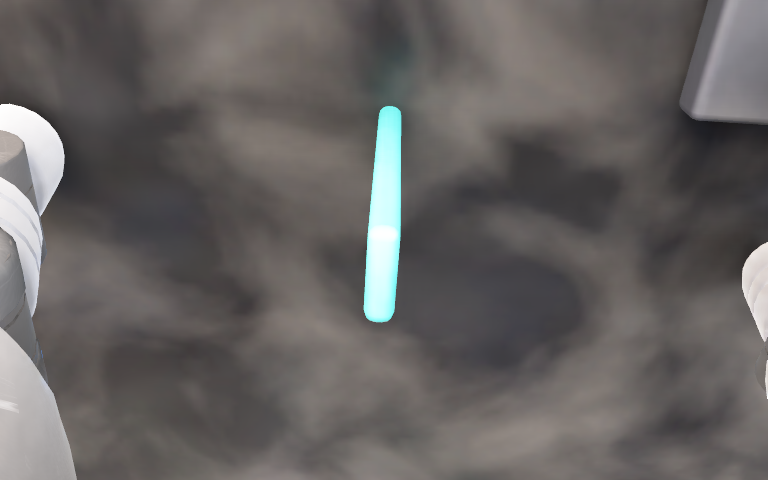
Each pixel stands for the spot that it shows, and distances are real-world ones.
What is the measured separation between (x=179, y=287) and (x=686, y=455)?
159 mm

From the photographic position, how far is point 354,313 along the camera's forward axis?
7.18 inches

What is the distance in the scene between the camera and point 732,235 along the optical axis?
0.168 metres

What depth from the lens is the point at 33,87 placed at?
0.153m

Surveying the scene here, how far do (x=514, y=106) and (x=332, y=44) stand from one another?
0.043 meters

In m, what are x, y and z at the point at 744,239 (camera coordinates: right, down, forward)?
(0.090, 0.000, 0.168)

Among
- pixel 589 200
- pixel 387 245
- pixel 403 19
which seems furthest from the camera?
pixel 589 200

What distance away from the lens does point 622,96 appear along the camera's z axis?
5.94 inches

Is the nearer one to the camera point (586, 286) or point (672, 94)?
point (672, 94)

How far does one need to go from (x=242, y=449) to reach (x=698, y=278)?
0.465 feet

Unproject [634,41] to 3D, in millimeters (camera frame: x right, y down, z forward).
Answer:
(54, -43, 145)

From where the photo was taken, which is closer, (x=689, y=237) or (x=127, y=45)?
(x=127, y=45)

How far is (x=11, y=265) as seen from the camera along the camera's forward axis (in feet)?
0.306

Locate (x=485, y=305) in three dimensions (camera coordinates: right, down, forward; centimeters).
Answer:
(2.7, 1.8, 18.0)

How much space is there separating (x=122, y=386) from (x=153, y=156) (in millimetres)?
76

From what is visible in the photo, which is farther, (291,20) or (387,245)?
(291,20)

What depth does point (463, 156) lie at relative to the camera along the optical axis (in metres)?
0.159

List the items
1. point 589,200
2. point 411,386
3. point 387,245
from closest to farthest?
point 387,245 → point 589,200 → point 411,386

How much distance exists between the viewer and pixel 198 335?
7.38 inches

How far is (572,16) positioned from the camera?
0.468ft

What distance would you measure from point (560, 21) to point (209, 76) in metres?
0.078

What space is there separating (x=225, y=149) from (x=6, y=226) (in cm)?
5.9

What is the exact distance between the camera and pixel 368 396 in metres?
0.197
